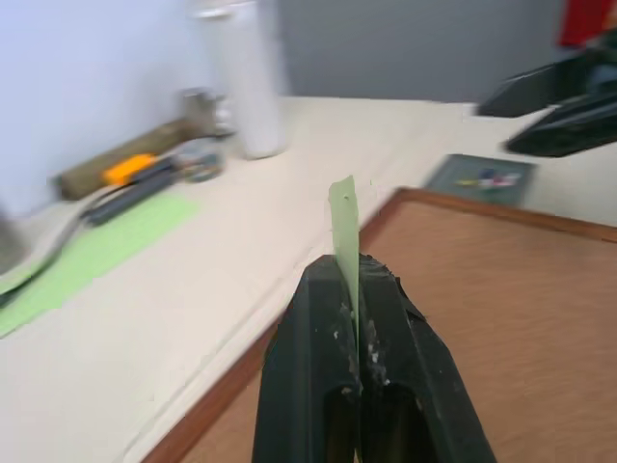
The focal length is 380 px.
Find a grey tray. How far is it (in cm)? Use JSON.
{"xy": [482, 178], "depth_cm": 39.6}
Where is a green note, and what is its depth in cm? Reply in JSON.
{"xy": [342, 227], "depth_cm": 9.0}
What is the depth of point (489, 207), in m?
0.341
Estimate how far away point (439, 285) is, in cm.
27.6
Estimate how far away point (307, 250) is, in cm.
34.6
